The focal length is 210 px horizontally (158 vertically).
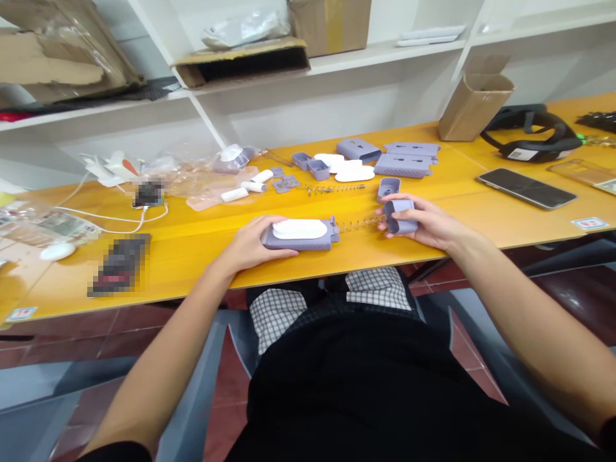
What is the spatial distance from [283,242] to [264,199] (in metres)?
0.200

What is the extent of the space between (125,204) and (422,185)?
2.544ft

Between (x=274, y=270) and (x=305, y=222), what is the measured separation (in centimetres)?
12.5

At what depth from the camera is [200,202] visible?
0.489 m

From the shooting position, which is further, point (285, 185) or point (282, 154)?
point (282, 154)

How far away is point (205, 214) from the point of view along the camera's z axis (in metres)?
0.486

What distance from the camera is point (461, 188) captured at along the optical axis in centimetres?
45.0

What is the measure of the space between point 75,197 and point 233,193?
0.557 m

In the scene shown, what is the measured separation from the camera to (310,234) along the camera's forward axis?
353mm

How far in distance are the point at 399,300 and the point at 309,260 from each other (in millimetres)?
253

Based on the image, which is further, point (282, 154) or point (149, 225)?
point (282, 154)

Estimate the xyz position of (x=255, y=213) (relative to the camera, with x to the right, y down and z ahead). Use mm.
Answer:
(-121, -54, 475)

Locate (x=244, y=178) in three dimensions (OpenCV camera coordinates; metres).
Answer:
(-0.166, -0.182, 0.535)

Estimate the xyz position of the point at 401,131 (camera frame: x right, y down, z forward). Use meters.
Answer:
(0.288, -0.408, 0.627)

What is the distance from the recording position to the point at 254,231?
334 mm

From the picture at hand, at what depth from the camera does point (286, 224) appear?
0.357 m

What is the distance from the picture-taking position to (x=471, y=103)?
1.527ft

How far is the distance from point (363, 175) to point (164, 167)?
1.959 feet

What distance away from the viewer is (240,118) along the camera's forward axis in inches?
30.61

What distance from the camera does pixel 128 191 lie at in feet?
1.943
